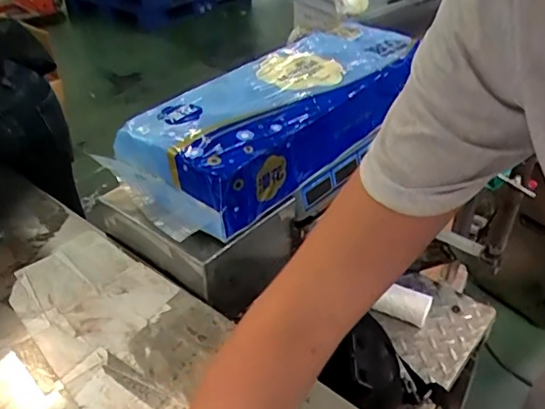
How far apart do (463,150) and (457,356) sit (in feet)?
2.693

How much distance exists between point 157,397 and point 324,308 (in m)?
0.334

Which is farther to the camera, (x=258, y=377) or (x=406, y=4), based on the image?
(x=406, y=4)

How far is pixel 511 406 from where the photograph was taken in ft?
4.466

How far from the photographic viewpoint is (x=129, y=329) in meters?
0.678

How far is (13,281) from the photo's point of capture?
0.743 m

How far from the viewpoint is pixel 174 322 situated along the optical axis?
69.4cm

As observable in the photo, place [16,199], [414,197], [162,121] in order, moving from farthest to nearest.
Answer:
[16,199] > [162,121] > [414,197]

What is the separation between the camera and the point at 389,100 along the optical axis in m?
0.936

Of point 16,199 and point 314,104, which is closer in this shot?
point 314,104

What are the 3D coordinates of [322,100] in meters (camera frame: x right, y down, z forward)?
(0.076, -0.157, 0.795)

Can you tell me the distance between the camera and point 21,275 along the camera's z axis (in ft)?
2.461

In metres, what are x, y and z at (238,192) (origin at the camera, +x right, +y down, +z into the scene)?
(-0.044, -0.015, 0.677)

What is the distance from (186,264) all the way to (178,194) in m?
0.102

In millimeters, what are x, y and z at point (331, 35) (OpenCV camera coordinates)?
(114, -326, 1014)

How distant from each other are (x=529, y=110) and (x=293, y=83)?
0.600 metres

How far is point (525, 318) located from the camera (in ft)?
5.013

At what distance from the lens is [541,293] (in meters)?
1.535

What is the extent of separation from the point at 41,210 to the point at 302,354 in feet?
2.078

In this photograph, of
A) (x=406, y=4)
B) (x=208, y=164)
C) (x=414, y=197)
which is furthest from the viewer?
(x=406, y=4)

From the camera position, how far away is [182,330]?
675 mm

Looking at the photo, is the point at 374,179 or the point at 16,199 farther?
the point at 16,199

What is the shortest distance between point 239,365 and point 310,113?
1.594ft
